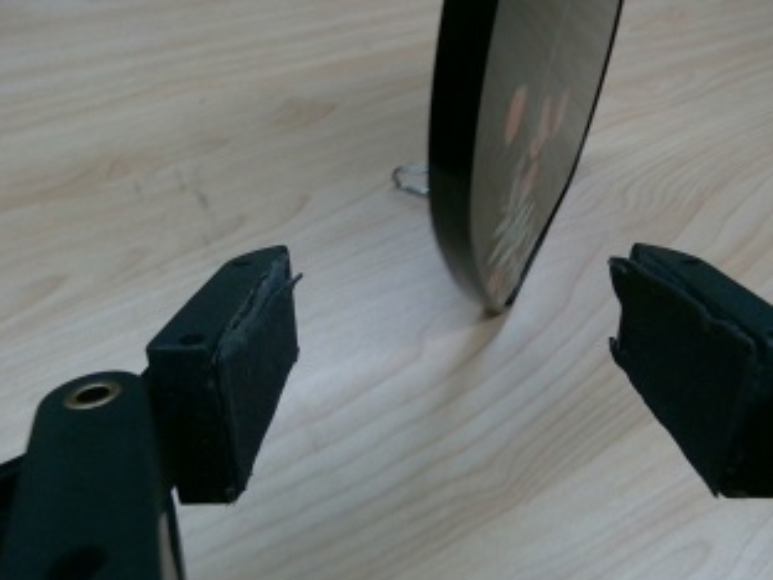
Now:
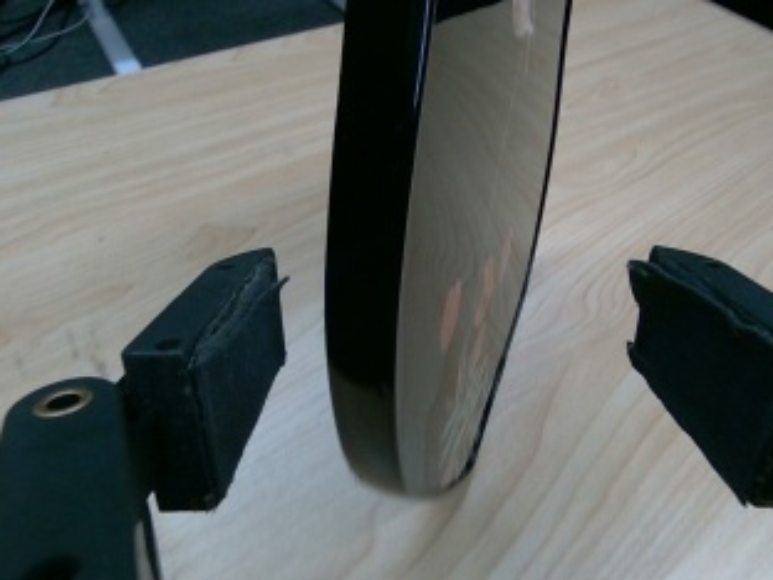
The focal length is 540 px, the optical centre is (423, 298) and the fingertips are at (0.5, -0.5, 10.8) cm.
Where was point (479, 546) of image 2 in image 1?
[511, 365]
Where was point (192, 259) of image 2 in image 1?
[278, 124]
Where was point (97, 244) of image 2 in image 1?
[199, 104]
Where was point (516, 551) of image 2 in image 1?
[540, 374]
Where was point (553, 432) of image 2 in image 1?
[583, 292]
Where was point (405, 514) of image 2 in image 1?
[448, 336]
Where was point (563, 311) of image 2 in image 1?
[604, 200]
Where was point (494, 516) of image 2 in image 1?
[525, 347]
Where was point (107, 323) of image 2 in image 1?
[208, 167]
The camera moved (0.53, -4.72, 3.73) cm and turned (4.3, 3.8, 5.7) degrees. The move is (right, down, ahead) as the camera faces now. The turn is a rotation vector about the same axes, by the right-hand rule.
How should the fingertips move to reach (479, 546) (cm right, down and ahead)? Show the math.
Match in image 1: (511, 365)
Lens distortion: small
With the camera's turn undone = (511, 365) rotated by (-4.3, -3.8, -5.7) degrees = (484, 398)
Shift in y = 398 − 546 = -148 px
Pixels from centre = 398 − 298 = 100 px
Depth = (focal length × move down − pixels from centre × move ahead) / shift = (540 × (-4.72) − 100 × 3.73) / (-148) = (-2548.8 − 373) / (-148) = -2921.8 / (-148) = 19.7 cm
Right of the camera = (x − centre x) × depth / focal length = (479 − 423) × 19.7 / 540 = 2.0 cm
Down from the camera = (y − centre y) × depth / focal length = (546 − 298) × 19.7 / 540 = 9.0 cm
From the fingertips = (right, down, depth) − fingertips = (2.0, 9.0, 19.7) − (0.5, -0.5, 10.8) = (1.5, 9.5, 8.9) cm
Between the fingers? no
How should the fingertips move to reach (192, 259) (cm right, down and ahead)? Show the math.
Match in image 1: (278, 124)
Lens distortion: small
With the camera's turn undone = (278, 124) rotated by (-4.3, -3.8, -5.7) degrees = (228, 181)
Shift in y = 181 − 259 = -78 px
Pixels from centre = 181 − 298 = -117 px
Depth = (focal length × move down − pixels from centre × move ahead) / shift = (540 × (-4.72) − (-117) × 3.73) / (-78) = (-2548.8 − (-436.41)) / (-78) = -2112.39 / (-78) = 27.1 cm
Right of the camera = (x − centre x) × depth / focal length = (192 − 423) × 27.1 / 540 = -11.6 cm
Down from the camera = (y − centre y) × depth / focal length = (259 − 298) × 27.1 / 540 = -2.0 cm
From the fingertips = (right, down, depth) − fingertips = (-11.6, -2.0, 27.1) − (0.5, -0.5, 10.8) = (-12.1, -1.5, 16.3) cm
Between the fingers? no
